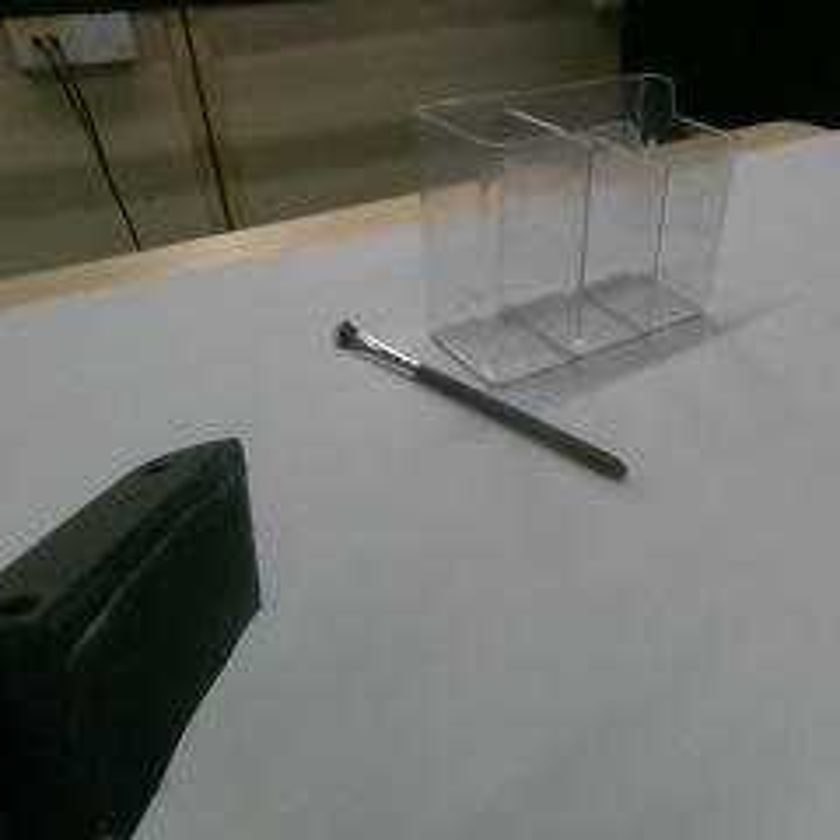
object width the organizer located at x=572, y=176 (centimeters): 13.2
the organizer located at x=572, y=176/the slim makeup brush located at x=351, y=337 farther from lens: slim makeup brush
